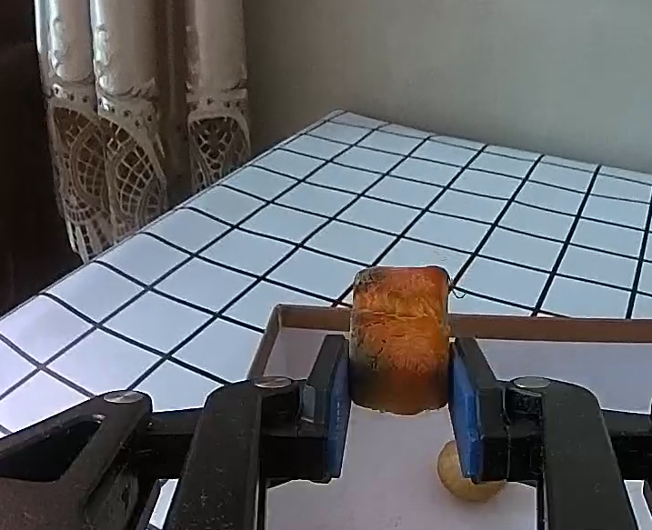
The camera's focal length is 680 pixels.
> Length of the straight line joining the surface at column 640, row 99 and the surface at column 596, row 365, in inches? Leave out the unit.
12.6
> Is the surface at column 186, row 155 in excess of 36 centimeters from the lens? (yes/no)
Yes.
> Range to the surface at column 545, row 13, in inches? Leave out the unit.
19.5
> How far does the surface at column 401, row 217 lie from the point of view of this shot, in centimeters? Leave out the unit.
43.2
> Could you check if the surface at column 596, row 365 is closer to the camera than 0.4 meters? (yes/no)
Yes.
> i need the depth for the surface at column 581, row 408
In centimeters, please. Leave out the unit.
9.2
